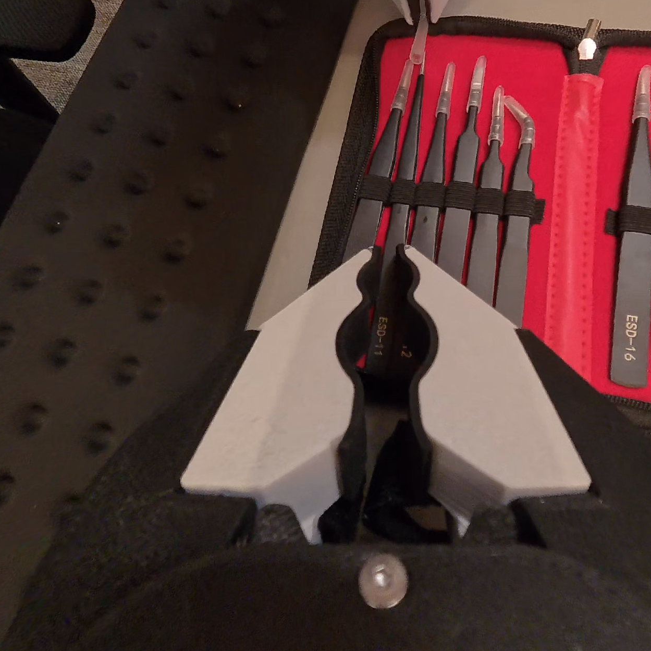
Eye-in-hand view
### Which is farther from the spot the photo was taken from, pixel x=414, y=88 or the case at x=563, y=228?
Pixel x=414, y=88

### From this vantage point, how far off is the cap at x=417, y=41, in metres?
0.167 metres

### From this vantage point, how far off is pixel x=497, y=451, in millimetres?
67 millimetres

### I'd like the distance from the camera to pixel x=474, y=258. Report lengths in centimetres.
14.3 centimetres

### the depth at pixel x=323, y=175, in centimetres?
17.4 centimetres

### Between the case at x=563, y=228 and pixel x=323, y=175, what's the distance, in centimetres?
9.8 centimetres

